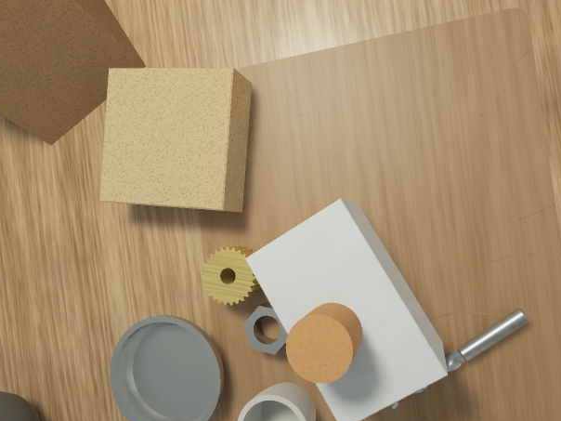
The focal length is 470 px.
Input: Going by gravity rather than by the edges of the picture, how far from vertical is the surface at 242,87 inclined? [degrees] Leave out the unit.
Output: 0
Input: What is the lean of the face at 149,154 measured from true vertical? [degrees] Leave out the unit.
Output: 90
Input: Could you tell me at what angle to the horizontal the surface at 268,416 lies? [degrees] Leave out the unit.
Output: 0
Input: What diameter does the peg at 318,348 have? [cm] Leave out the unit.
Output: 2.7
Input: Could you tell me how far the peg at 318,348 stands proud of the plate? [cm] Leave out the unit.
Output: 3.0
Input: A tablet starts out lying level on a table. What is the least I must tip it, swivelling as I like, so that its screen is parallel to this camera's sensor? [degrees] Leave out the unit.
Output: 17
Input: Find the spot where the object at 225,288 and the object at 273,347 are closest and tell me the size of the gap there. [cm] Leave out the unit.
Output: 0.7
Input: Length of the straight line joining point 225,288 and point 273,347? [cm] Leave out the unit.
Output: 4.4
